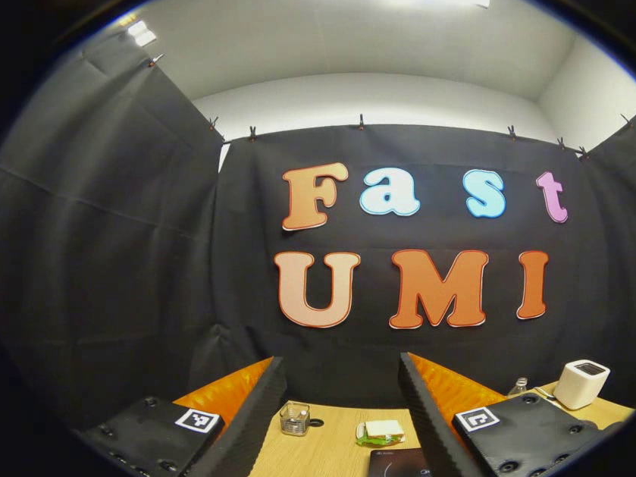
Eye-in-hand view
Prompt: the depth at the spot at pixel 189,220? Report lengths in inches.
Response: 33.5 inches

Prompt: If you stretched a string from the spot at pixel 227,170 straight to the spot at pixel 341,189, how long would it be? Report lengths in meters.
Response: 0.595 meters

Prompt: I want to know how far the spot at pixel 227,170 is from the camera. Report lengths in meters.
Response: 1.121 meters

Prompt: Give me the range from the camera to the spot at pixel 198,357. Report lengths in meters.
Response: 0.723 meters

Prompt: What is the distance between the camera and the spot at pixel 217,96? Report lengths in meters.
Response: 2.483 meters

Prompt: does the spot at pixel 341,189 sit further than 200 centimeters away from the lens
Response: nope

